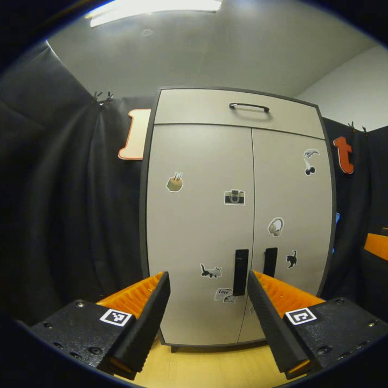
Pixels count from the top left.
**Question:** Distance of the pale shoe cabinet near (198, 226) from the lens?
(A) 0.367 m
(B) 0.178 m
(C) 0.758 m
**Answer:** A

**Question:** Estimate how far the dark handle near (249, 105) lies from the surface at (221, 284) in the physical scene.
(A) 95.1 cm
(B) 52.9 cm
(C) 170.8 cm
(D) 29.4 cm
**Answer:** B

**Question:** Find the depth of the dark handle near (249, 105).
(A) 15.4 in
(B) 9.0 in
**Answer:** A

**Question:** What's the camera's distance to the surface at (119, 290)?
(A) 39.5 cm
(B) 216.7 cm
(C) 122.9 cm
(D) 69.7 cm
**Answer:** D

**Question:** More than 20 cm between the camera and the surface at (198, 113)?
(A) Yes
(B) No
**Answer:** A

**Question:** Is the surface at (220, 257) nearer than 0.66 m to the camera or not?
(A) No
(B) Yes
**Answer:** B

